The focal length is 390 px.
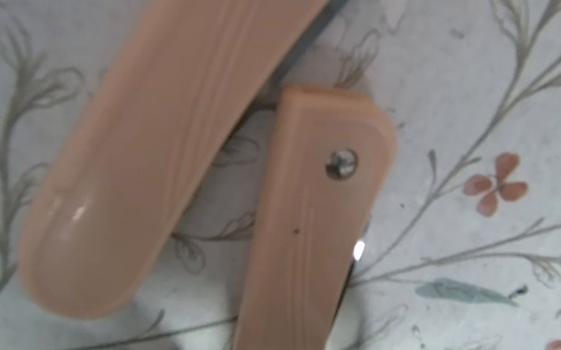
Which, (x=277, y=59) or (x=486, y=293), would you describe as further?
(x=486, y=293)

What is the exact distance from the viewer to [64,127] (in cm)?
6.4

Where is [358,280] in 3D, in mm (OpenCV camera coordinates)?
(17, 22, 87)

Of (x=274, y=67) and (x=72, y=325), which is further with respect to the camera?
(x=72, y=325)

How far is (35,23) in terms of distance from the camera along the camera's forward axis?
0.187ft

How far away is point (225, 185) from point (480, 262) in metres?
0.061

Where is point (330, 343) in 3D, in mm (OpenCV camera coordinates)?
(12, 38, 94)

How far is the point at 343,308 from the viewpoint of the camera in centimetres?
9.0

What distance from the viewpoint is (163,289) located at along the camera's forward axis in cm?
8.0

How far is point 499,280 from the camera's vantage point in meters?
0.092

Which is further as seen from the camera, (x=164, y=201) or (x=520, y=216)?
(x=520, y=216)

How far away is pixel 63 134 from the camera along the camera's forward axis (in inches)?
2.54

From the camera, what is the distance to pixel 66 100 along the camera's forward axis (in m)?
0.062

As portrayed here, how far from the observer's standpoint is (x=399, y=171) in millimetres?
76

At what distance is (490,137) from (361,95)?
2.9 cm

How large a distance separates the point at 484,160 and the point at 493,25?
0.025 m

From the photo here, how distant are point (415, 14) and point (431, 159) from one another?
26mm
